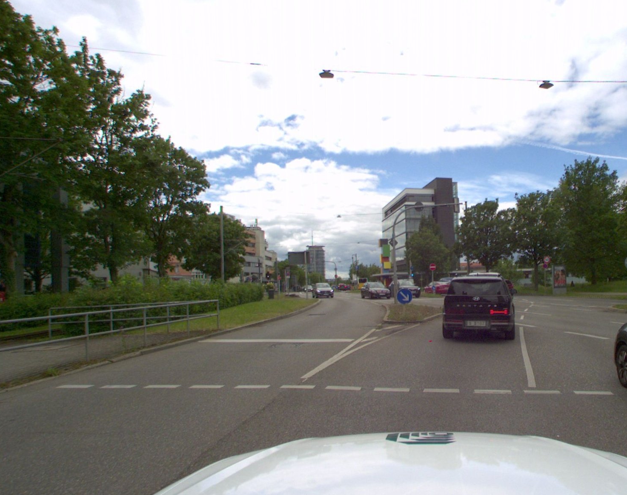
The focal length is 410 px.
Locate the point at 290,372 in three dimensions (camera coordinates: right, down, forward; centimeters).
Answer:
(-36, 219, 750)

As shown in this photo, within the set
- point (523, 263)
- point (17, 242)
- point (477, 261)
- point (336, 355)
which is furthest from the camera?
point (477, 261)

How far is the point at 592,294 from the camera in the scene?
3100 cm

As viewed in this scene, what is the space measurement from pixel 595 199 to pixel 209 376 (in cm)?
3913

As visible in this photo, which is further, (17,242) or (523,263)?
(523,263)

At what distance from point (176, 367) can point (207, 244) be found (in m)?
43.3

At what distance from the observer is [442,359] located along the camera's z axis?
314 inches

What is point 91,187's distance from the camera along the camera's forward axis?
22.6m

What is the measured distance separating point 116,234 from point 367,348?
72.3 feet

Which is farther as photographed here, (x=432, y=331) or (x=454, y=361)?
(x=432, y=331)

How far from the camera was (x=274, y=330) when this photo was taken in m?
14.7

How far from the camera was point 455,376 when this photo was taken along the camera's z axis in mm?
6480

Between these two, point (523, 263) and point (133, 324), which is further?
point (523, 263)

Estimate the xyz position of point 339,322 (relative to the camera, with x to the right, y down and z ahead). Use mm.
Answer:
(1142, 2962, 16542)

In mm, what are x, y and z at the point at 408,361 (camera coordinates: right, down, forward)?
(1870, 2212, 7773)

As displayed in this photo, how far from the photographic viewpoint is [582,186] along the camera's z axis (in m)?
38.1

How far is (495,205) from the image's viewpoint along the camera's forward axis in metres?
40.8

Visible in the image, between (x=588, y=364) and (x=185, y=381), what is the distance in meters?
7.19

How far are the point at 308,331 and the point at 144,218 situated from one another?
18.3 metres

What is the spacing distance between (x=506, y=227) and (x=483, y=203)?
3.69 m

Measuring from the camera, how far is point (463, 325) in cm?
916

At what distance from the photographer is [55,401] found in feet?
21.9

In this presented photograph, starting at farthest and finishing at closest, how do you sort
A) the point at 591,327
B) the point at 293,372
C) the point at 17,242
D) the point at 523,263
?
the point at 523,263
the point at 17,242
the point at 591,327
the point at 293,372
